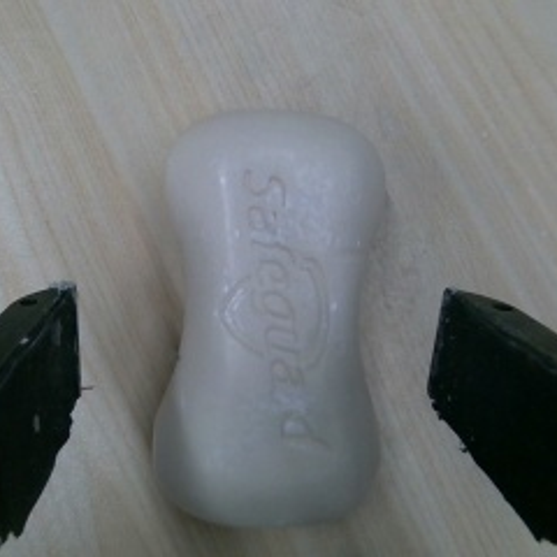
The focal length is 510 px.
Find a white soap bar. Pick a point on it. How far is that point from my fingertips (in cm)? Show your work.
Where the fingertips would meet: pixel (245, 307), depth ≈ 11.2 cm
White soap bar: pixel (265, 430), depth ≈ 10.3 cm
Ahead = object depth - fingertip depth = 10.3 - 11.2 = -0.9 cm
Right of the fingertips ≈ 0.3 cm
Down from the fingertips ≈ 2.5 cm
Straight-line distance = √(ahead² + right² + down²) = √((-0.9)² + 0.3² + 2.5²) = 2.7 cm
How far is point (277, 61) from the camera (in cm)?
13.9
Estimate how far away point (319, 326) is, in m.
0.105
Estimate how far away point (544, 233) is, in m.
0.139
